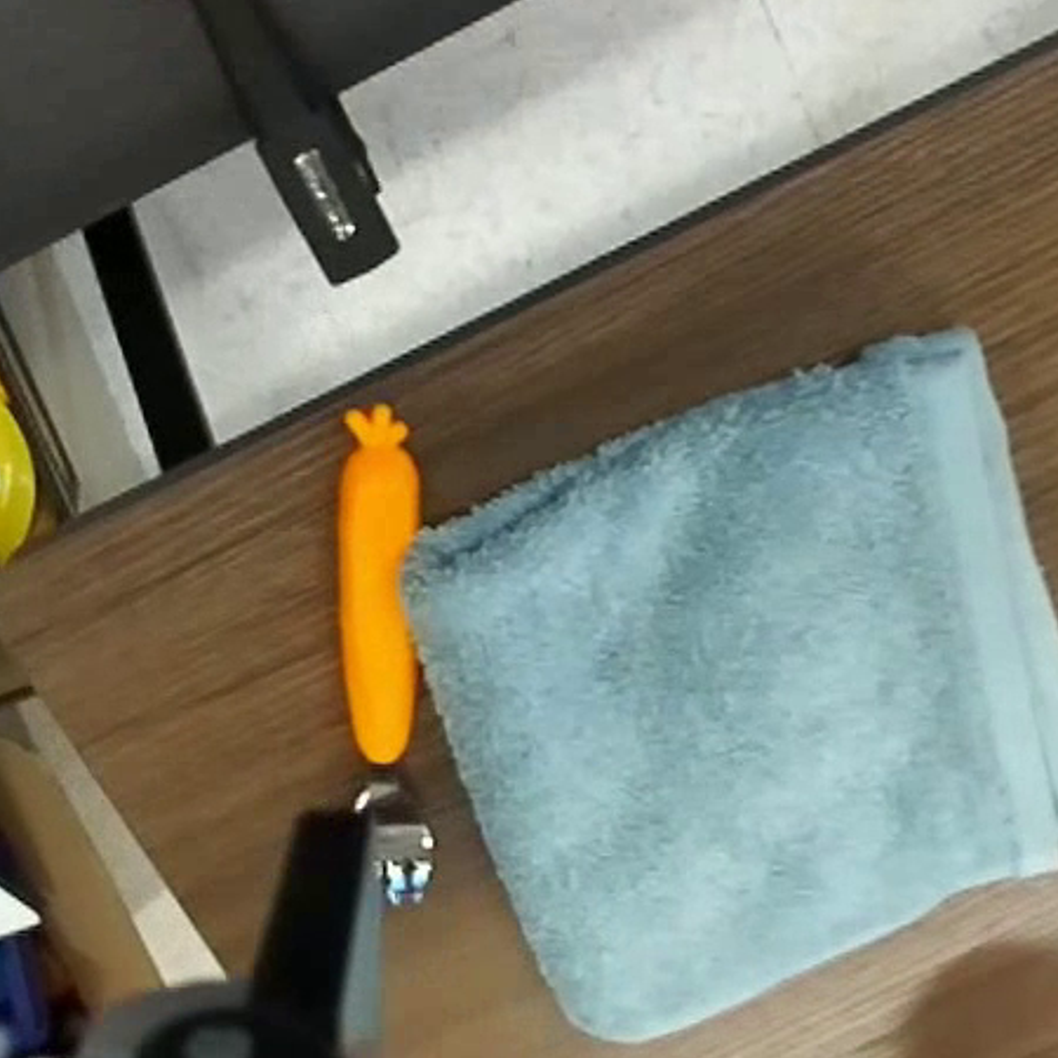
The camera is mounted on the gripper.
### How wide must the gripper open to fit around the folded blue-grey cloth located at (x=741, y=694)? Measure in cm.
16.4 centimeters

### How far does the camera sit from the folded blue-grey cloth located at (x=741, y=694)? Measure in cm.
45.4 centimeters

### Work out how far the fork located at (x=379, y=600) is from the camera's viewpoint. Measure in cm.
43.8 centimeters

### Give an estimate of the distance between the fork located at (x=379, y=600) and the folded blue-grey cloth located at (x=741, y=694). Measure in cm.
9.8 centimeters

